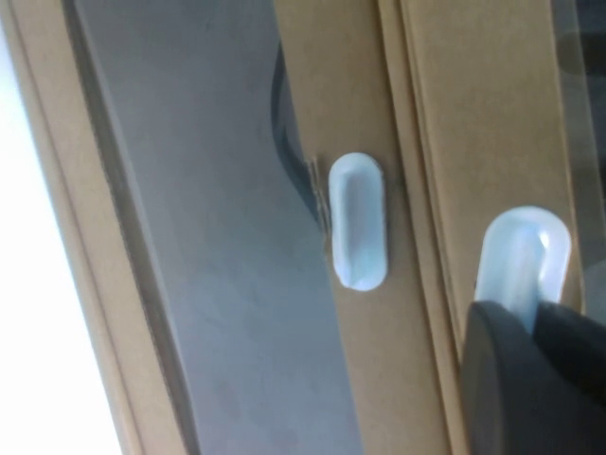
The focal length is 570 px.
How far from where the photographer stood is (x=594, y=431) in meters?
0.046

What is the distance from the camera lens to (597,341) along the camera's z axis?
0.091 meters

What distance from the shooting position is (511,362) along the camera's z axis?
0.248ft

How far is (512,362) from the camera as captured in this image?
2.98 inches

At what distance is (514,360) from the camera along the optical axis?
0.077 m
